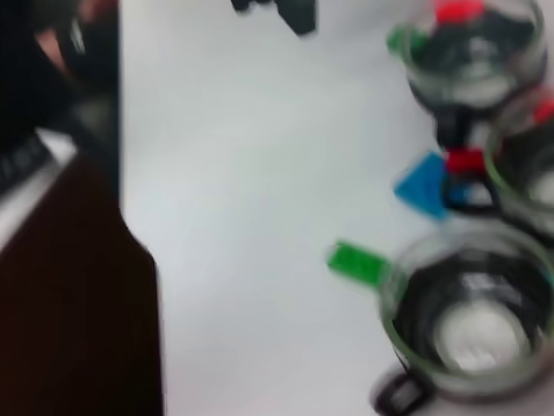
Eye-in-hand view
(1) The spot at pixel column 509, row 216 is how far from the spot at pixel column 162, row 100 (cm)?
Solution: 28.9 cm
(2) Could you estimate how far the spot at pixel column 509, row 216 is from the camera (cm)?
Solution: 35.2 cm
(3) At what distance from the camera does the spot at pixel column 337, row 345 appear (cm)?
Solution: 36.8 cm
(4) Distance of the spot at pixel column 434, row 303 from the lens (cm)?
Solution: 35.0 cm
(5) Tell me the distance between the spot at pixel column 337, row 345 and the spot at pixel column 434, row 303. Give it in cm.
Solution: 5.5 cm
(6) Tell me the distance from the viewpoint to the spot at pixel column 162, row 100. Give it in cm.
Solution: 53.9 cm
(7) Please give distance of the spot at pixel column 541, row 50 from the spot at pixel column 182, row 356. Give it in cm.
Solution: 26.1 cm
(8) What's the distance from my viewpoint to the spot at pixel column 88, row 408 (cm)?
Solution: 86.4 cm
